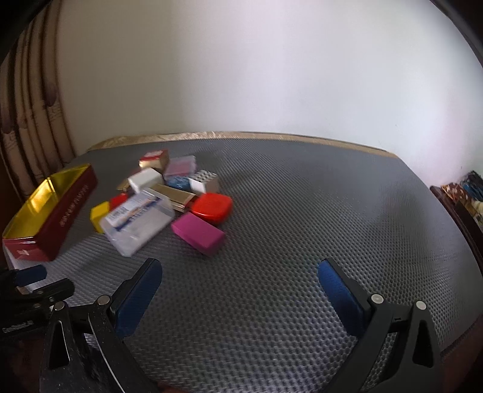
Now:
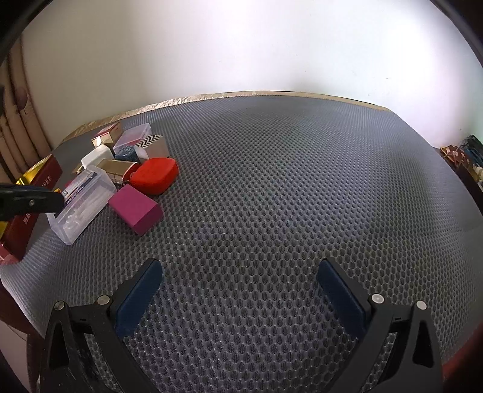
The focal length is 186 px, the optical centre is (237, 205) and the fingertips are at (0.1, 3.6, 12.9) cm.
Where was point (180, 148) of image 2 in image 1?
[226, 184]
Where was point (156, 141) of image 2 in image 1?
[213, 179]
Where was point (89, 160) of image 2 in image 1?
[140, 182]
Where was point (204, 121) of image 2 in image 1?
[242, 161]
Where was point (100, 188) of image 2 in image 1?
[158, 211]
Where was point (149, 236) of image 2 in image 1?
[215, 258]
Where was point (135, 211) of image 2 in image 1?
[204, 237]
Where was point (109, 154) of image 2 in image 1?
[160, 180]
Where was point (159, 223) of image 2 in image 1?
[222, 247]
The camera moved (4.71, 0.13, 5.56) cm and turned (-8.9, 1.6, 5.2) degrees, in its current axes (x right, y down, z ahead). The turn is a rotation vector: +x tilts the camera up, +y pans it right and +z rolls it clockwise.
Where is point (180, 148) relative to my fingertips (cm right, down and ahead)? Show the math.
Same point in image 1: (226, 184)
Lens distortion: too large to triangulate
Estimated depth ≈ 23.4 cm
Right of the camera ≈ -7.7 cm
Down from the camera ≈ -7.7 cm
From the fingertips = (right, down, depth) − fingertips = (-7.7, -7.7, 23.4) − (0.1, 3.6, 12.9) = (-7.8, -11.3, 10.5) cm
Would the fingertips close on that exact spot? no
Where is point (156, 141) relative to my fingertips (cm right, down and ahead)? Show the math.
Same point in image 1: (213, 179)
Lens distortion: too large to triangulate
Estimated depth ≈ 19.6 cm
Right of the camera ≈ -9.6 cm
Down from the camera ≈ -7.5 cm
From the fingertips = (right, down, depth) − fingertips = (-9.6, -7.5, 19.6) − (0.1, 3.6, 12.9) = (-9.7, -11.1, 6.7) cm
Would the fingertips close on that exact spot? no
